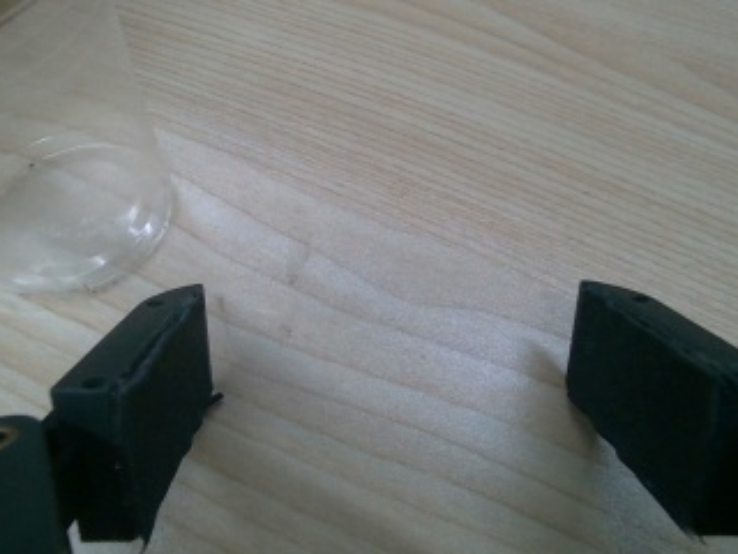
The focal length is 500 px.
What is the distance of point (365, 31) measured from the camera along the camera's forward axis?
0.162 meters

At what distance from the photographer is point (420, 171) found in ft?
0.437

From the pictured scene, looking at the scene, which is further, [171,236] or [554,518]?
[171,236]

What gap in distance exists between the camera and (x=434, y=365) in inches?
4.22

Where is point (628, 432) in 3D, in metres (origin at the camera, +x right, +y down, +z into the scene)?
(0.039, 0.023, 0.077)

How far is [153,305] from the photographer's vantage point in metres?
0.079

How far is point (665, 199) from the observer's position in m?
0.132

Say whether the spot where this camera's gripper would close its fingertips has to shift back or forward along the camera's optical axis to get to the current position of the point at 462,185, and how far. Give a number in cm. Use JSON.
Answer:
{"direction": "forward", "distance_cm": 1.9}

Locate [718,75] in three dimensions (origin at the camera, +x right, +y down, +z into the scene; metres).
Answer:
(0.106, -0.061, 0.156)

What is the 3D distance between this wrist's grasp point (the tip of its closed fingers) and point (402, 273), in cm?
1.0

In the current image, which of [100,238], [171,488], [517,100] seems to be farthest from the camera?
[517,100]

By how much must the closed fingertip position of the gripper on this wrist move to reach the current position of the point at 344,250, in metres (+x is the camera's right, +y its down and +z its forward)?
(-0.009, -0.013, 0.008)

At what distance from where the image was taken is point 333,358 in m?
0.107

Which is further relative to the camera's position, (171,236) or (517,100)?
(517,100)

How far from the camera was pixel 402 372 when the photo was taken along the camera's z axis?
106 millimetres

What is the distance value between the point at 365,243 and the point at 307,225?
15 mm

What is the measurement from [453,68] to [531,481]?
11.8 centimetres

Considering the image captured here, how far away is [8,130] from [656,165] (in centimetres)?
17.9

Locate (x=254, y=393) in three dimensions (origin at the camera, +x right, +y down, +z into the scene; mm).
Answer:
(-24, 24, 102)

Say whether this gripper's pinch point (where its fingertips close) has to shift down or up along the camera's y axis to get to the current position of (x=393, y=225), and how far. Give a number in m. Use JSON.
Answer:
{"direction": "up", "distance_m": 0.019}

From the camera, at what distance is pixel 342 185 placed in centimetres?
13.0

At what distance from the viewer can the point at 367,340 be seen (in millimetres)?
109

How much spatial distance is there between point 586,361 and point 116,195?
11.4cm

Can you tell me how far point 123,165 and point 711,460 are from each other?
0.450 ft

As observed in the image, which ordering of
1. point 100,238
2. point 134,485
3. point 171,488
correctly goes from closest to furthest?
1. point 134,485
2. point 171,488
3. point 100,238

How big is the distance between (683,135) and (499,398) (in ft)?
0.319
